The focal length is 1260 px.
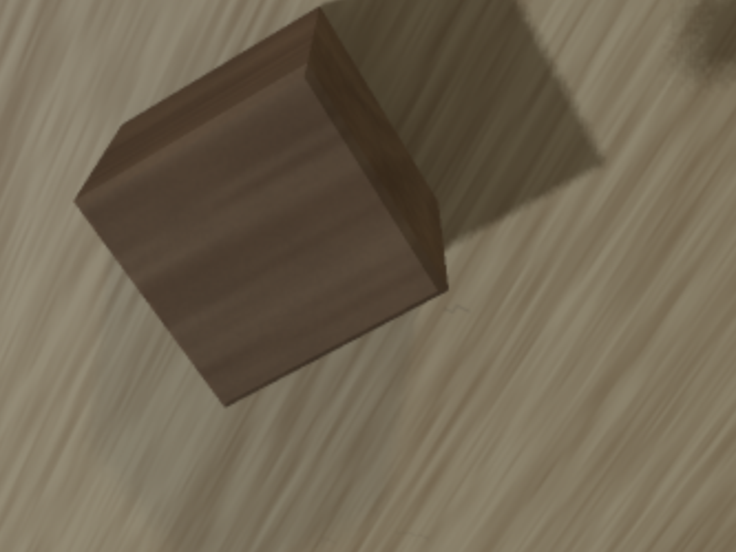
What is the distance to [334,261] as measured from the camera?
18.6cm

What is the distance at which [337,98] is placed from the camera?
0.183 metres

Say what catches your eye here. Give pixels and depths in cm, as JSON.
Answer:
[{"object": "cube", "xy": [268, 210], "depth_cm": 18.3}]

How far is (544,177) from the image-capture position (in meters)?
0.223

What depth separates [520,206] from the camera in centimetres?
22.6

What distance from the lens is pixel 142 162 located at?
181mm

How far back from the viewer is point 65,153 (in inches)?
8.75

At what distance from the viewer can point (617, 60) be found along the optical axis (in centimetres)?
21.5

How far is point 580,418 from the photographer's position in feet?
0.798

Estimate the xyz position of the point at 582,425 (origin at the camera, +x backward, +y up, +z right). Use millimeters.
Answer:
(-244, -29, 42)
